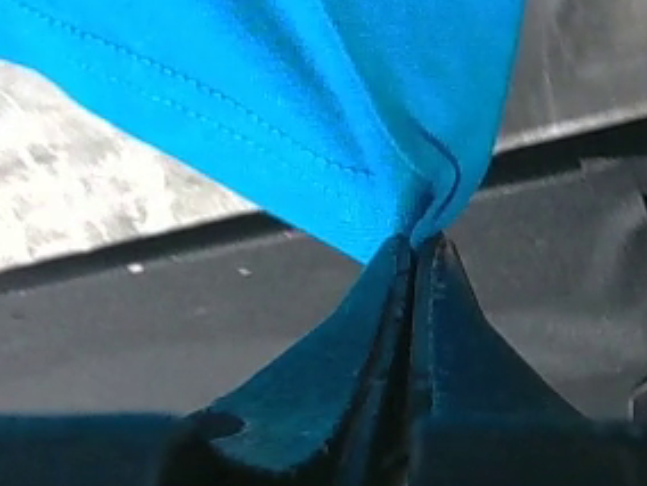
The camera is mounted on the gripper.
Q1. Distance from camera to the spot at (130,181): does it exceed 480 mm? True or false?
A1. false

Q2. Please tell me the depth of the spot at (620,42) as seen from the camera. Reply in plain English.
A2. Looking through the camera, the spot at (620,42) is about 139 mm away.

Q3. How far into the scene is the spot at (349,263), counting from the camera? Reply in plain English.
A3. The spot at (349,263) appears at a camera distance of 199 mm.

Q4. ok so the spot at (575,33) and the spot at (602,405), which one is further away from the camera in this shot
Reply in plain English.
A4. Between the spot at (575,33) and the spot at (602,405), the object deeper in the scene is the spot at (602,405).

